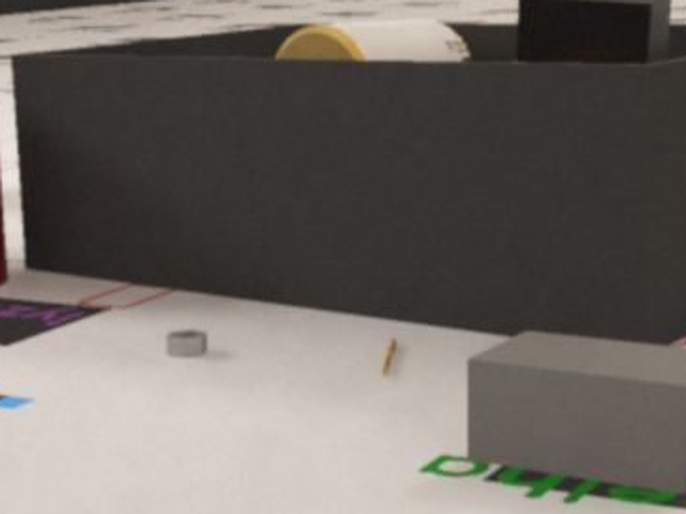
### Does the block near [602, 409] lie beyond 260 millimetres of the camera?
Yes

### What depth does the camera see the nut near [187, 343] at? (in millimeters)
728 millimetres

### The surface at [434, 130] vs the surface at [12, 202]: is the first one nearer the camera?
Yes

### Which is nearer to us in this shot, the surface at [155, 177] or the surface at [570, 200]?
The surface at [570, 200]

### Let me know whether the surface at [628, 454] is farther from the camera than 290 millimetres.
Yes

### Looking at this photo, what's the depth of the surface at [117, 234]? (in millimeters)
891 millimetres

